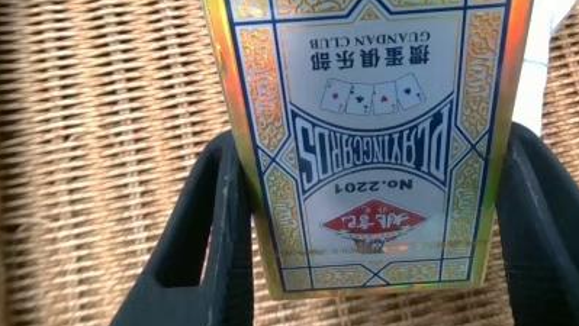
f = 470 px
* **the box seen at (x=373, y=97) observed depth (centimetres):** 9.4
* **direct distance the box seen at (x=373, y=97)–point (x=421, y=99) (centimetres):** 1.0
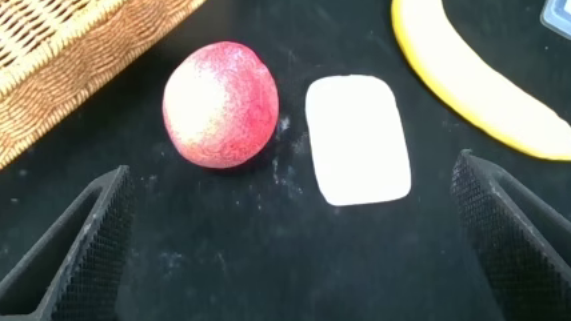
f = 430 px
* **point (x=504, y=112) observed depth (centimetres):** 30.0
* **direct distance point (x=516, y=173)–the white block seen at (x=359, y=137) (centimetres):** 12.9
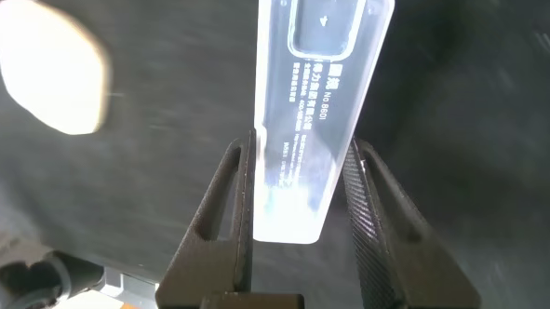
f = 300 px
* **point (x=379, y=113) observed depth (centimetres):** 14.9
* **direct distance the case seen at (x=320, y=82)–point (x=385, y=227) (centimetres):** 4.9
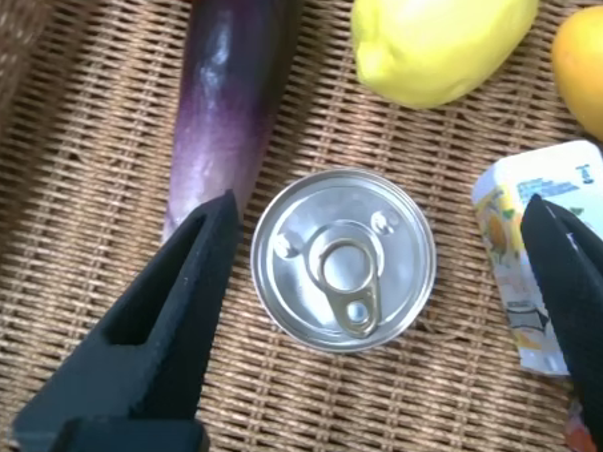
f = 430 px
* **point (x=494, y=61) observed depth (centimetres):** 17.0
* **direct distance the small tin can seen at (x=344, y=261)–the juice pouch seen at (x=601, y=204) (centimetres):** 9.3
